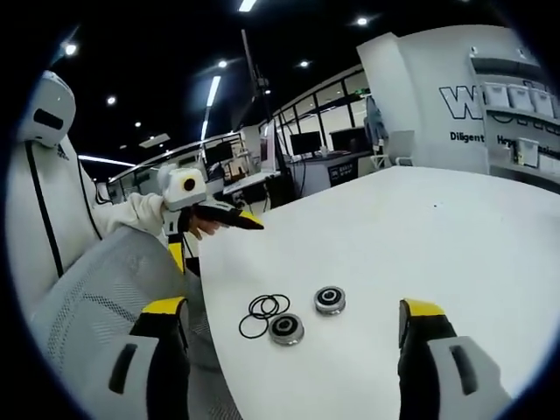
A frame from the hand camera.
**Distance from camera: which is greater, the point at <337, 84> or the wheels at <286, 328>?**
The point at <337, 84> lies farther out.

